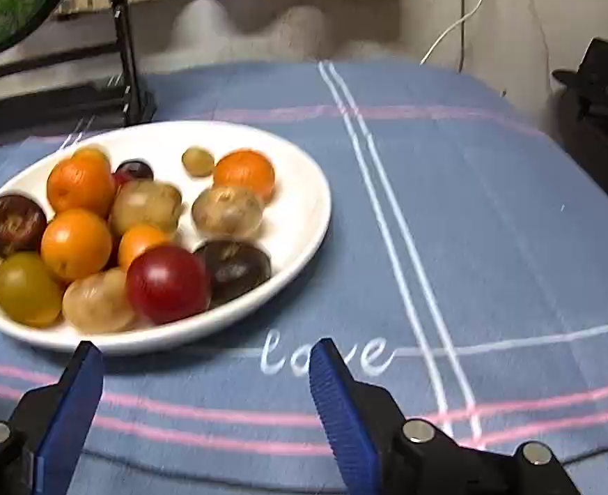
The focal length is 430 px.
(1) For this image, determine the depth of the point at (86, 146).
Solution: 340 mm.
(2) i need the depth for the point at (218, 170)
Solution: 289 mm.
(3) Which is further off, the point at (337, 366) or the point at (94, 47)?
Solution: The point at (94, 47).
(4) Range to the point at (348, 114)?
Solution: 411 mm.
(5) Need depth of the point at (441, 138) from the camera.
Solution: 376 mm.
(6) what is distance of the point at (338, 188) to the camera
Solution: 319 mm.
